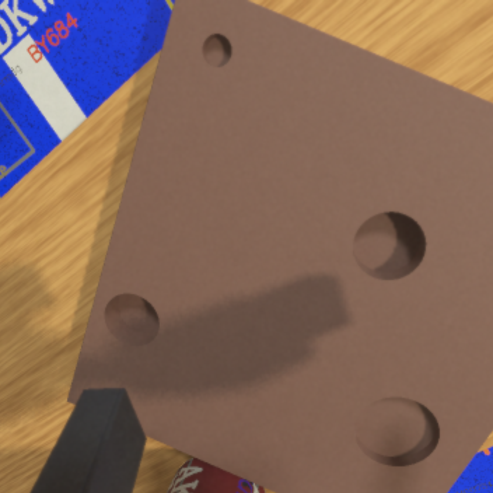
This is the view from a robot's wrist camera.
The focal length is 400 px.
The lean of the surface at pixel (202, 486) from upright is 0 degrees.
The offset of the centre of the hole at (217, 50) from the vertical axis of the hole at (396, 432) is 6.9 inches.
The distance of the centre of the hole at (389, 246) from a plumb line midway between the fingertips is 1.3 inches.
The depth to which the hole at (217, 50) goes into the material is 0.2 inches.
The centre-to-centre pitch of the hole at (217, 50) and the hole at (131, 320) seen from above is 4.7 inches.
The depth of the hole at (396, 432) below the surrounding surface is 0.2 inches.
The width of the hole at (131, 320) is 1.0 inches.
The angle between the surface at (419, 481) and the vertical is 90 degrees.
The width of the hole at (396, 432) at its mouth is 1.5 inches.
